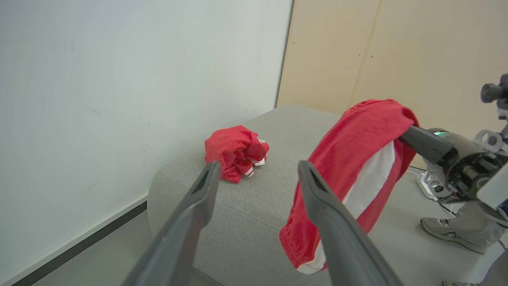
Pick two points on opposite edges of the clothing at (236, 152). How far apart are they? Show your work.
Real span ≈ 13.9 cm
Edge pixels: (216, 131), (253, 170)
Apparent span = √((253 − 216)² + (170 − 131)²) = 54 px
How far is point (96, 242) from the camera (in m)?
0.650
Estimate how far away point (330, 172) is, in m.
0.199
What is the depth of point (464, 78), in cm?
96.7
